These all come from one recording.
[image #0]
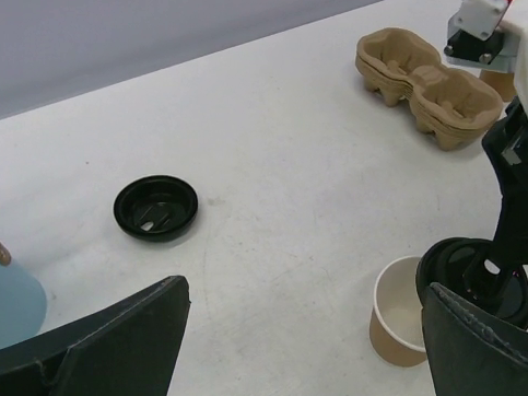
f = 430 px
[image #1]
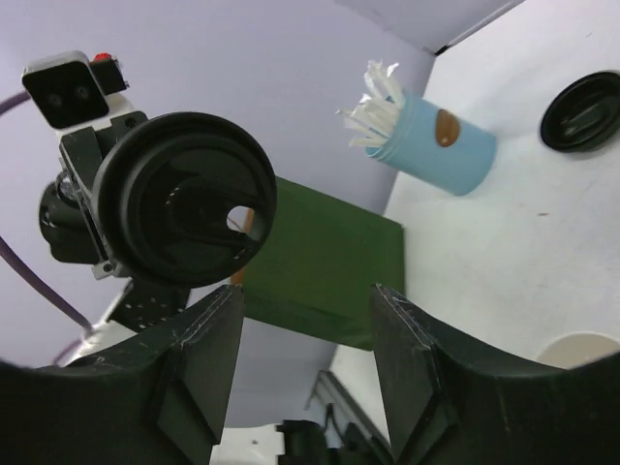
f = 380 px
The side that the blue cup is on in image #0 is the left.
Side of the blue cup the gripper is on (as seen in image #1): left
